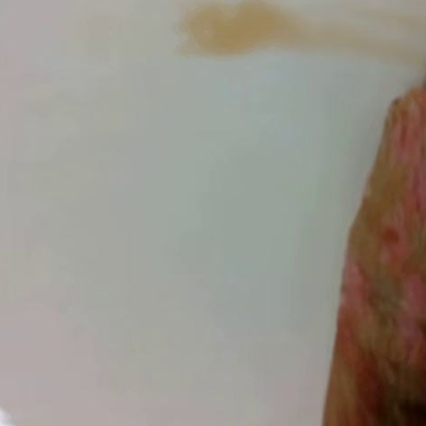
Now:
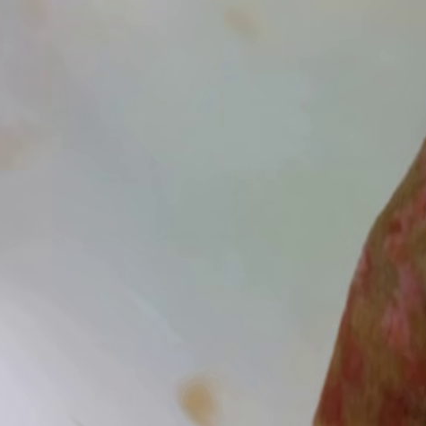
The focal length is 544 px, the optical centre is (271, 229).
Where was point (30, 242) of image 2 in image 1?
out of view
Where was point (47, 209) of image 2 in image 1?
out of view
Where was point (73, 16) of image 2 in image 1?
out of view
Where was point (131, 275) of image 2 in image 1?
out of view
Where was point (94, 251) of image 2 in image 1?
out of view
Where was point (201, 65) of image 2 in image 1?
out of view
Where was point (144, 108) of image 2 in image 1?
out of view
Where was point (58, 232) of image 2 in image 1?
out of view
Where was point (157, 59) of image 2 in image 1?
out of view
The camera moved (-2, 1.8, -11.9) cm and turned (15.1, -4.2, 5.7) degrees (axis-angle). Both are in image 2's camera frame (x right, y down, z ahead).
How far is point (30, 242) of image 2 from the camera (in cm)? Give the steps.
In image 1: out of view, so can't triangulate
Estimated depth ≈ 22.8 cm
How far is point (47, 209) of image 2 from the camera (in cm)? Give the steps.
In image 1: out of view, so can't triangulate
Estimated depth ≈ 22.8 cm
